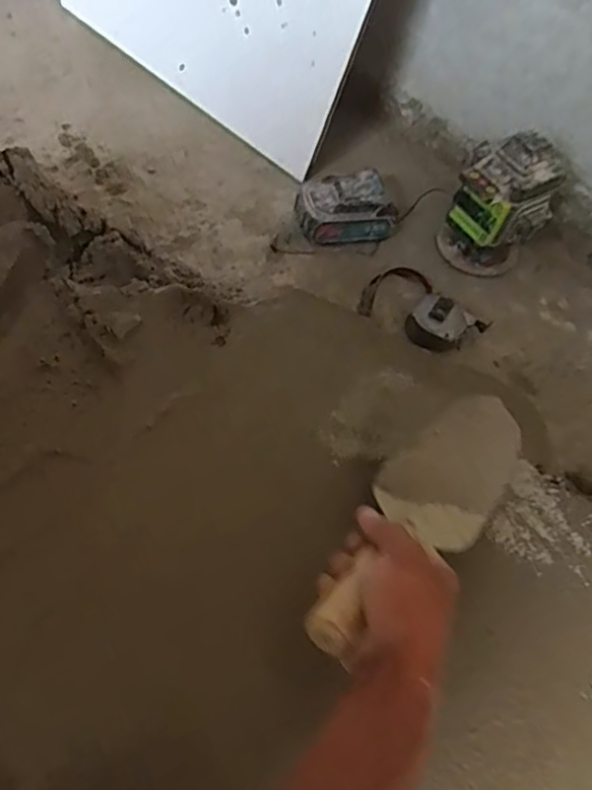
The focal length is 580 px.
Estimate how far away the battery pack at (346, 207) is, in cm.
71.0
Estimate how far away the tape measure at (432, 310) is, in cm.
66.6
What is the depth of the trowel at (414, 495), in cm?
46.2
